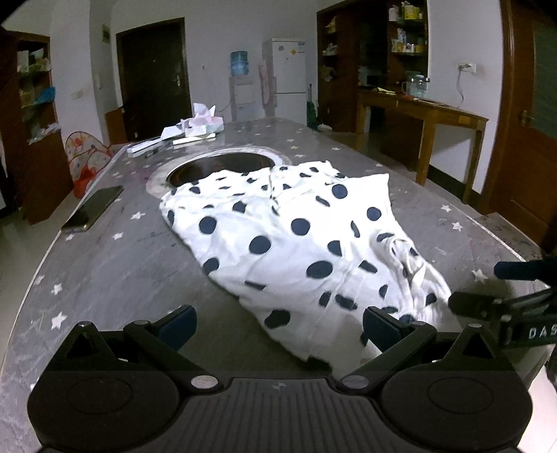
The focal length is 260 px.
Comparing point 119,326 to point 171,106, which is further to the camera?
point 171,106

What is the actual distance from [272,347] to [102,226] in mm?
359

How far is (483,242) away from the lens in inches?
11.68

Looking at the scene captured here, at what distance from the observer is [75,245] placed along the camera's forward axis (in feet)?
1.061

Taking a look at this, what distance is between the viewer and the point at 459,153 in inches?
68.34

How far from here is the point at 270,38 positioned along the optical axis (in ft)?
9.044

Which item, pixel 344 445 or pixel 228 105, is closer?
pixel 344 445

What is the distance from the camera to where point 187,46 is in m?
2.823

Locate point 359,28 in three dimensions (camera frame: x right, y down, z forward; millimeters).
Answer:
(1169, -3185, 2675)

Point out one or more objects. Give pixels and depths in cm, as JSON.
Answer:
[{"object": "polka-dot garment", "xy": [296, 237], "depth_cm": 26.1}, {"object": "table", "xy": [115, 265], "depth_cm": 28.3}]

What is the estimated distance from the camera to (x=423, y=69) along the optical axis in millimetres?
1844

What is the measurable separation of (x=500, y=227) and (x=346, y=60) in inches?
121.08

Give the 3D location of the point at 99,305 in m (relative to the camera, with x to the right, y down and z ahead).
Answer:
(-0.197, 0.066, 0.228)

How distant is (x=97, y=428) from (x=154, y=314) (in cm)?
20.8

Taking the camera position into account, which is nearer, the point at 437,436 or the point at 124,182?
the point at 437,436

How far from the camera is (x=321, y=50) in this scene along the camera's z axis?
10.744 ft

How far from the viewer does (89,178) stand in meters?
2.085

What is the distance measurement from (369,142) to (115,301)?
356.5 cm
